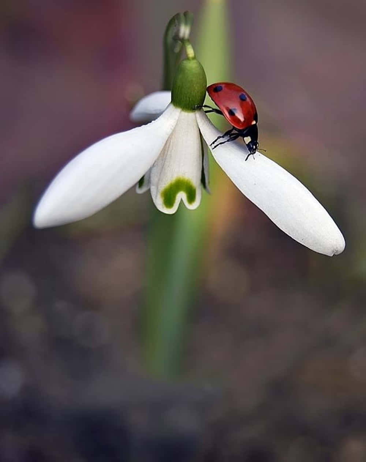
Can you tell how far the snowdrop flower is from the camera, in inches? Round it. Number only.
5
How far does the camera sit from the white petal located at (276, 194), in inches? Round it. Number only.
5
